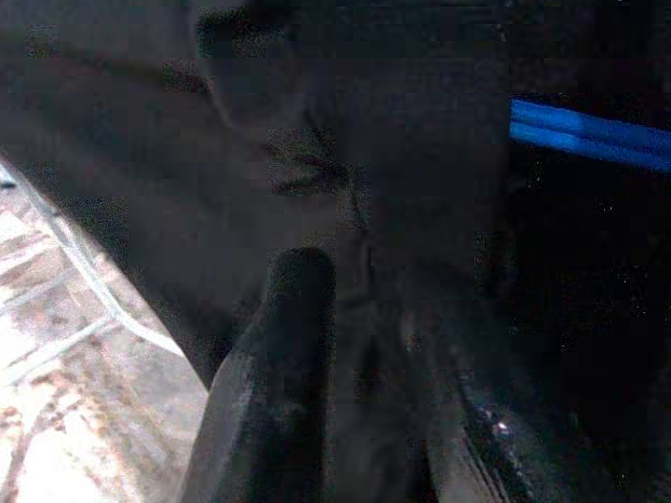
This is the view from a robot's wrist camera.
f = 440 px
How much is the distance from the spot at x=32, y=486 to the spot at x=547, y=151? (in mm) My estimate is 1033 mm.
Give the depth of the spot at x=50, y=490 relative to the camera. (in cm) I'd say 80.2 cm.
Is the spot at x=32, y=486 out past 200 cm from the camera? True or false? False.
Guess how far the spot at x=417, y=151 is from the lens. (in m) 0.087 m, roughly.
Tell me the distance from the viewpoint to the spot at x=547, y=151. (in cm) Its depth is about 9.3 cm.
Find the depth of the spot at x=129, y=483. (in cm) Depth: 80.1 cm.
